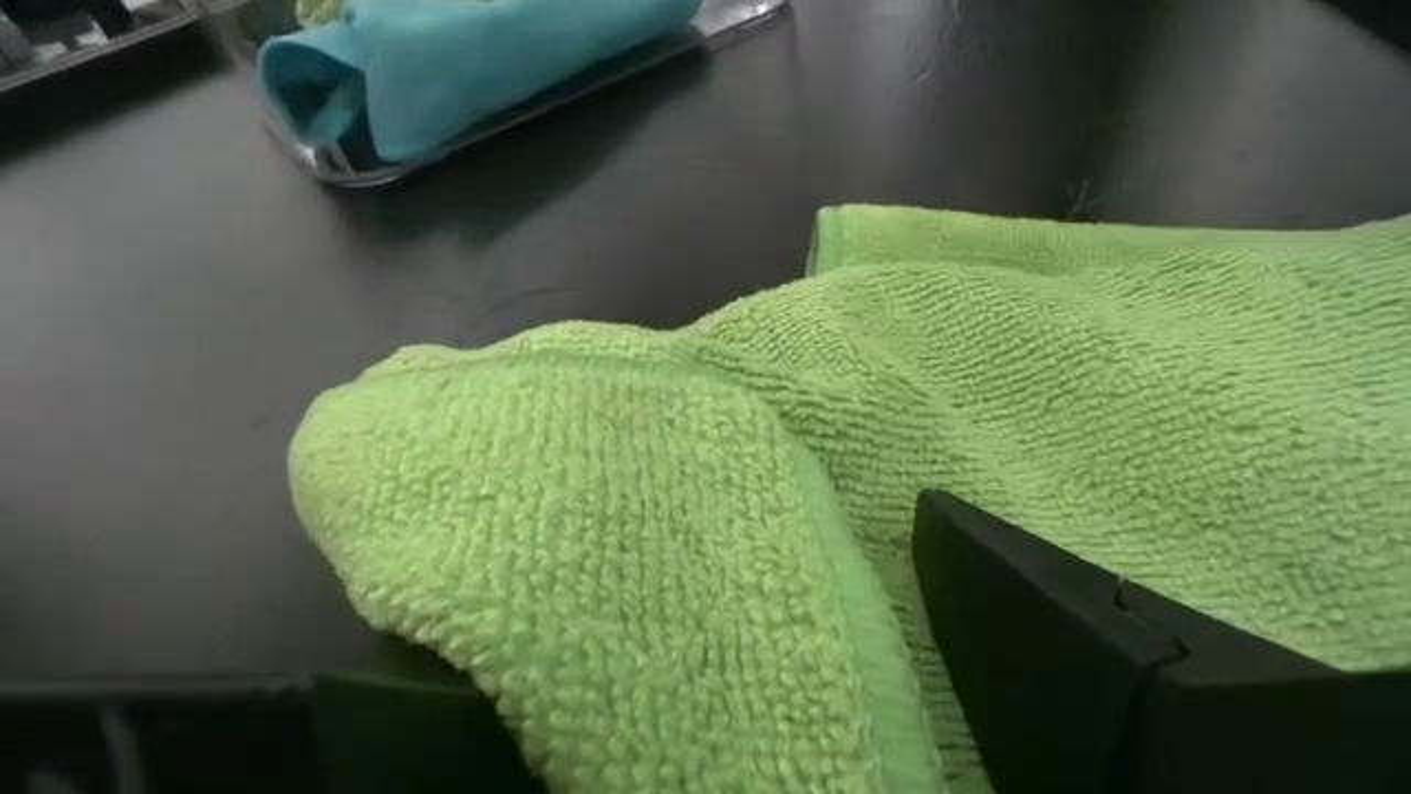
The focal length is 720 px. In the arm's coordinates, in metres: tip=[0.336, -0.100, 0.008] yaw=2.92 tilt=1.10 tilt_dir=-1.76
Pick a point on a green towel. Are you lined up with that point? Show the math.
Green towel: at (605, 499)
Spot straight below the gripper: (777, 528)
Gap right in the picture ≈ -0.021 m
Gap up in the picture ≈ -0.012 m (measured parallel to the ground, though from here the point appears above the landing spot)
Picture right, in the arm's axes = (cos(yaw), sin(yaw)) = (cos(2.92), sin(2.92)) = (-0.976, 0.220)
Picture up, in the arm's axes = (-sin(yaw), cos(yaw)) = (-0.220, -0.976)
Move = gap right × picture right + gap up × picture up = -0.021 × (-0.976, 0.220) + (-0.012) × (-0.220, -0.976) = (0.023, 0.007) m
Target = tip + move = (0.336, -0.100) + (0.023, 0.007) = (0.359, -0.093) m
Distance to move = √(0.023² + 0.007²) = 0.024 m
Lined up (within 0.02 m)? 0.024 ≥ 0.02, so no
